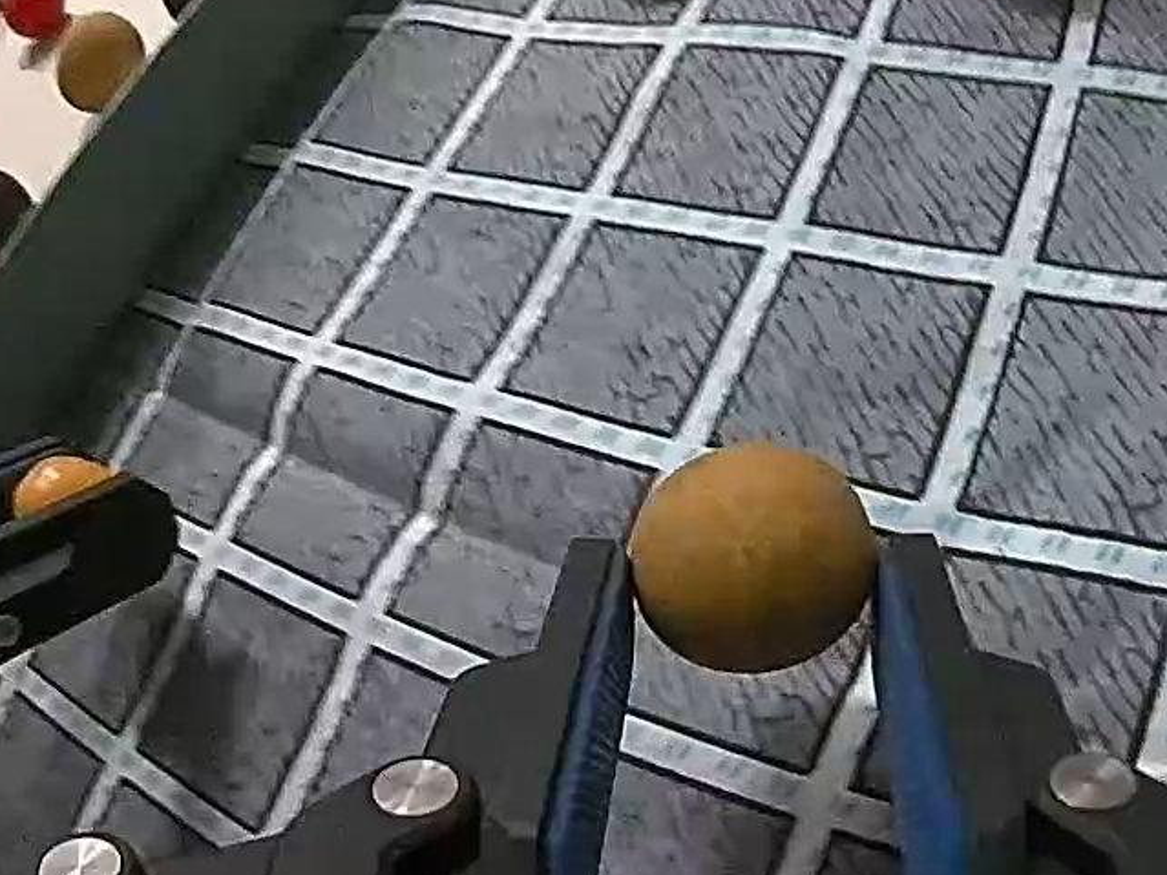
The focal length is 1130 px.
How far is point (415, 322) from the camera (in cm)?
20.0
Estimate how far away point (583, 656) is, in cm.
9.6
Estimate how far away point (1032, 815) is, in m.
0.07
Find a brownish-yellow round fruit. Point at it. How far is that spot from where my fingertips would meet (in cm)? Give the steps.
Where the fingertips would meet: at (754, 604), depth ≈ 12.9 cm
Brownish-yellow round fruit: at (753, 556), depth ≈ 11.2 cm
Ahead = object depth - fingertip depth = 11.2 - 12.9 = -1.7 cm
Right of the fingertips ≈ 0.0 cm
Down from the fingertips ≈ -1.0 cm
Total distance = √(ahead² + right² + down²) = √((-1.7)² + 0.0² + (-1.0)²) = 2.0 cm
